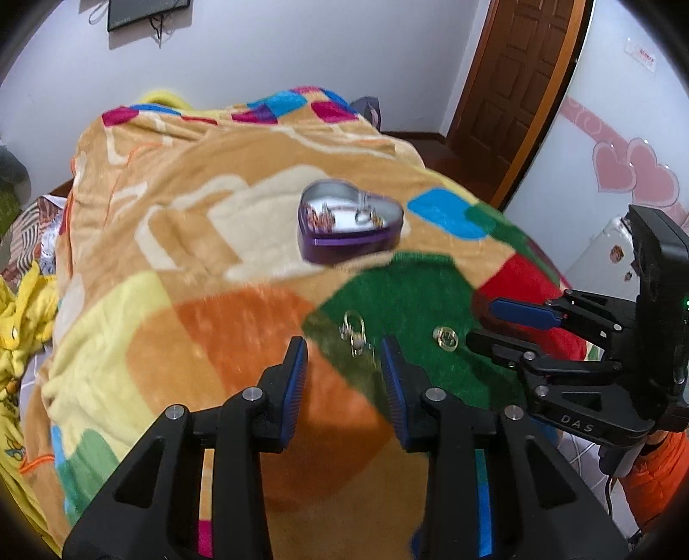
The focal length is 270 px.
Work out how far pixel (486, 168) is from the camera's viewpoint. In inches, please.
65.8

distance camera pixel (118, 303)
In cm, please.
13.4

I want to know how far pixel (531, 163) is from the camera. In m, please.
0.891

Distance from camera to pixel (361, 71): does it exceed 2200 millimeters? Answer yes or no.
no

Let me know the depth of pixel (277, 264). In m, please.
0.217

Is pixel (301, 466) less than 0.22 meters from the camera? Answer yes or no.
yes

